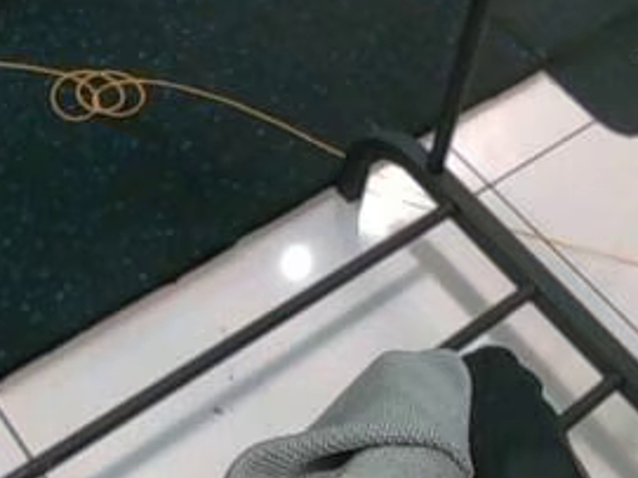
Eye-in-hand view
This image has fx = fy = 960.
Question: What's the range from the camera to the spot at pixel <88, 380>? (in centimeters) Round it. Answer in JSON.
Answer: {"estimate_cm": 84}

Question: What's the front-to-back distance from the spot at pixel <29, 293> to the spot at pixel <267, 50>, relative to the camera? (in centimeters) Round it. Answer in JSON.
Answer: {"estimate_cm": 20}

Question: Check: the spot at pixel <283, 220> nearer than 50 cm to camera? Answer in JSON.
Answer: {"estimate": false}

Question: Measure the straight-line distance from the spot at pixel <283, 220> to the spot at pixel <57, 151>. (in centimeters) Round it. Answer in JSON.
Answer: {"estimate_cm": 23}

Question: How distant is the spot at pixel <267, 50> from the spot at pixel <29, 293>? (in centimeters) Round it. Answer in JSON.
Answer: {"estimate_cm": 38}

Question: In this picture, how far from the camera is the spot at pixel <3, 267>? (in centimeters) Round it. Answer in JSON.
Answer: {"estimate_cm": 88}

